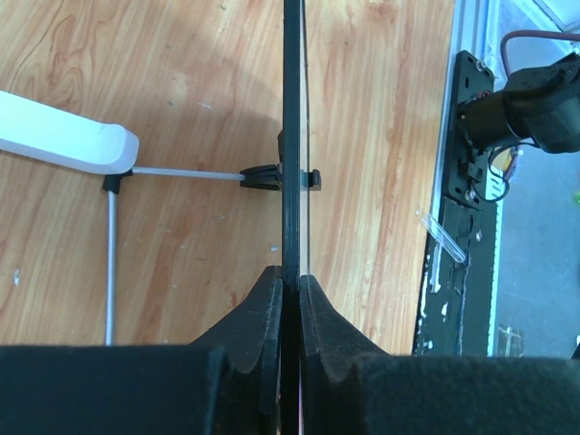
**Question:** What's the distance from my viewpoint to point (223, 281)? (in m) Number only.
**Answer:** 0.320

**Question:** Report the depth value at point (76, 34). (in m) Number only.
**Answer:** 0.287

**Question:** Is point (348, 133) farther from the camera than point (556, 240), or is it the other way around?
**Answer:** point (556, 240)

**Question:** What's the depth of point (236, 69) in this frame? (in m) Number only.
**Answer:** 0.352

